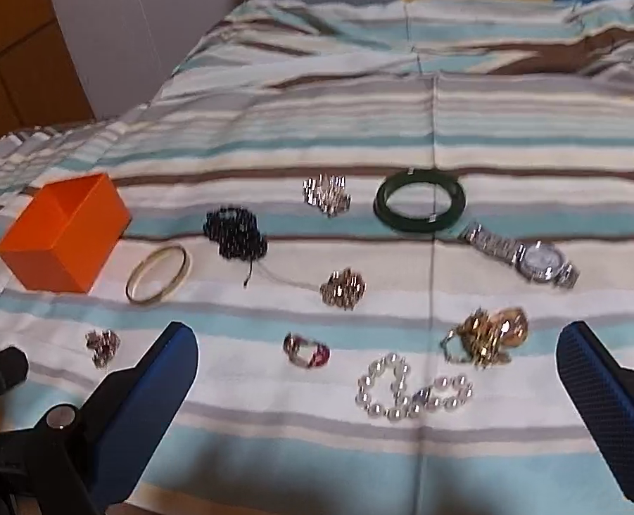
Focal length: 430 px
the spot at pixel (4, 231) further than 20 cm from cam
Yes.
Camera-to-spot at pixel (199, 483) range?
Around 20.8 cm.
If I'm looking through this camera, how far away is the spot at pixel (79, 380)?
Around 27.5 cm.
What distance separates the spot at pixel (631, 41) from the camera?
Around 68.0 cm.
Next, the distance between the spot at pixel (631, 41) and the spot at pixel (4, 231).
Around 120.9 cm.
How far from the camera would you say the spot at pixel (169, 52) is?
Around 139.4 cm.
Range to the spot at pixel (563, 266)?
Around 25.5 cm.
